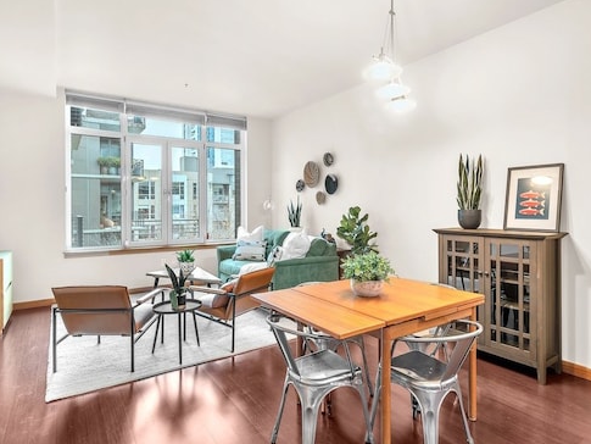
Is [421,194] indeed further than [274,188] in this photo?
No

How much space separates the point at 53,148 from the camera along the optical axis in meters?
5.26

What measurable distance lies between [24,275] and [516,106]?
20.3 ft

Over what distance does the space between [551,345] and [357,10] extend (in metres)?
3.15

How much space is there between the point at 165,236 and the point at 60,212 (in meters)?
1.49

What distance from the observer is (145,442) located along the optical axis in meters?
2.21

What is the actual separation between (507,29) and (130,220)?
5512mm

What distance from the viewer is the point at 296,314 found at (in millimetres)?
2024

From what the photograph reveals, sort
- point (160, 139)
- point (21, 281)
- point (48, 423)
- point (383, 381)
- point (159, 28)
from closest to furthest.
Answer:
point (383, 381) → point (48, 423) → point (159, 28) → point (21, 281) → point (160, 139)

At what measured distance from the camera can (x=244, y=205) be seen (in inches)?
271

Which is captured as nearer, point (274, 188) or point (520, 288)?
point (520, 288)

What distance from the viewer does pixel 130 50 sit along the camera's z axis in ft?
13.0

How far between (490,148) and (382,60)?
170 cm

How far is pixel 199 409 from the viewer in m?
2.55

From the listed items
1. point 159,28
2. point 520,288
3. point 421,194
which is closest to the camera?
point 520,288

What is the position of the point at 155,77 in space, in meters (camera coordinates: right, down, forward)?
(-1.79, -1.85, 4.78)

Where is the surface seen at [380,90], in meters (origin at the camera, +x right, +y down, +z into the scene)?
(0.62, -0.95, 2.63)

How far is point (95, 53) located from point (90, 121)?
187 centimetres

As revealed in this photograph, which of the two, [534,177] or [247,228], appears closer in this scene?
[534,177]

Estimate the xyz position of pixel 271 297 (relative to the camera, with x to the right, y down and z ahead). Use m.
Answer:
(-0.15, 0.49, 2.43)

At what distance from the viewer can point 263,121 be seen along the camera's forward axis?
7.00 m

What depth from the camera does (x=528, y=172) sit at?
10.3ft

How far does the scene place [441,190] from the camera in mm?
3902
